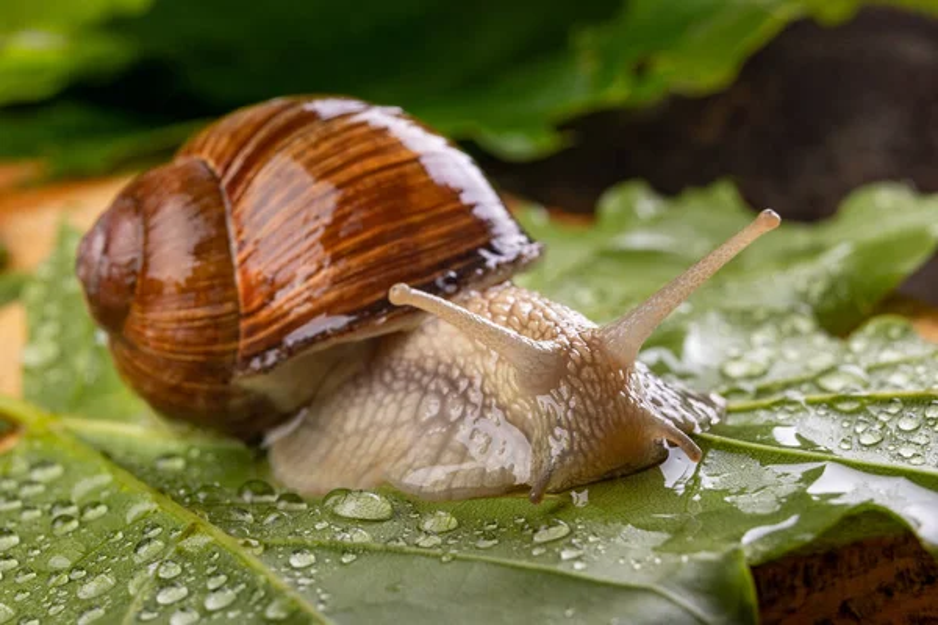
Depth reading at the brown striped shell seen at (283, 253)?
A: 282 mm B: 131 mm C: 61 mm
B
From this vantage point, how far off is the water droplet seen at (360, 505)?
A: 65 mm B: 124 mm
B
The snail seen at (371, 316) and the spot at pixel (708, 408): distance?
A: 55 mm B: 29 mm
B
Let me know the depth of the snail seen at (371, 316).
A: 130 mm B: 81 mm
A
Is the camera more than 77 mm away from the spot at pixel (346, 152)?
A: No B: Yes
B
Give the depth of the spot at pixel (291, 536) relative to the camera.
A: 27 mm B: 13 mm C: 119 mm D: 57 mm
C
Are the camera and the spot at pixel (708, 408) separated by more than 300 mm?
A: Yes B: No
B
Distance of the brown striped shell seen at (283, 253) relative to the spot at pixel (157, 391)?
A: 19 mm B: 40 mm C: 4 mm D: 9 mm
A
